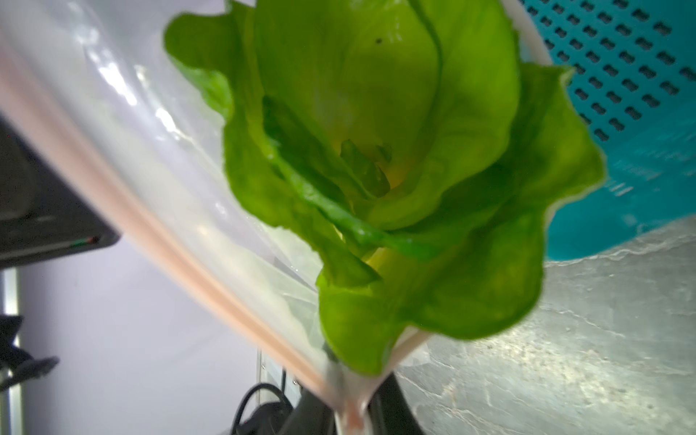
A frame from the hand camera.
**Question:** How far does the spot at (109, 323) lie from the point of view of this shot?
A) 179.0 centimetres B) 69.9 centimetres C) 111.8 centimetres D) 43.7 centimetres
**Answer:** D

**Question:** I'd like the distance from the camera to the spot at (534, 344).
A) 31.9 centimetres B) 13.1 centimetres C) 8.4 centimetres D) 20.4 centimetres
**Answer:** D

**Question:** Camera distance of the spot at (303, 380)?
A) 32.3 centimetres B) 14.9 centimetres C) 3.2 centimetres D) 6.9 centimetres
**Answer:** D

